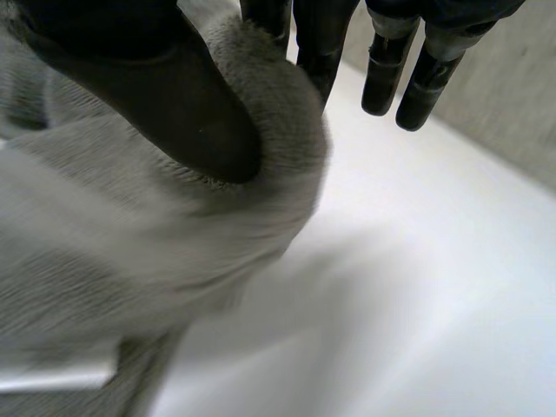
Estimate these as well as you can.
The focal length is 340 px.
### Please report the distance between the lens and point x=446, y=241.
I'd estimate 42 centimeters.

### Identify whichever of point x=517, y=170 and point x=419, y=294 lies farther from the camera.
Point x=517, y=170 is deeper.

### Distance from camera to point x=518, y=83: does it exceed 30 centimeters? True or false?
true

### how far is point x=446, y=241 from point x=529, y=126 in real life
They're about 27 centimeters apart.

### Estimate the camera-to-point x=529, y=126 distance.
Estimated at 53 centimeters.

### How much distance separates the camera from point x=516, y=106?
I'd estimate 54 centimeters.

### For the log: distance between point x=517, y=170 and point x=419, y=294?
approx 34 centimeters

